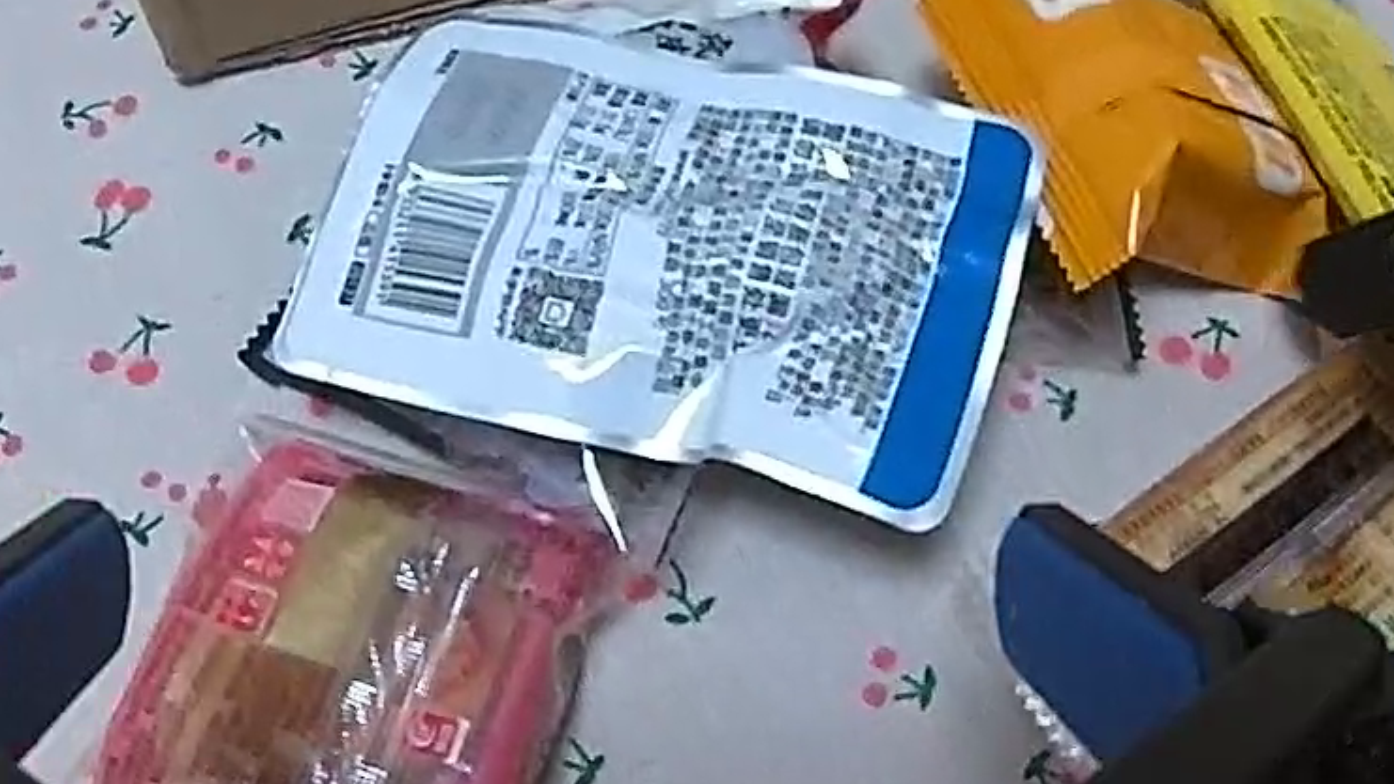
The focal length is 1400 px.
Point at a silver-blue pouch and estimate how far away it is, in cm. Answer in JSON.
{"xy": [676, 269], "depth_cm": 21.3}
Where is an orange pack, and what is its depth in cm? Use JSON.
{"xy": [1114, 106], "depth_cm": 21.6}
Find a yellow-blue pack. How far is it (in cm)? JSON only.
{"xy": [1355, 89], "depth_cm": 22.9}
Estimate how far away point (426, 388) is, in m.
0.21
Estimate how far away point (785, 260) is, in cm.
21.1
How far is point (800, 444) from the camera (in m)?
0.19
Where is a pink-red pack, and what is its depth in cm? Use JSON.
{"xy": [354, 692], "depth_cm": 18.4}
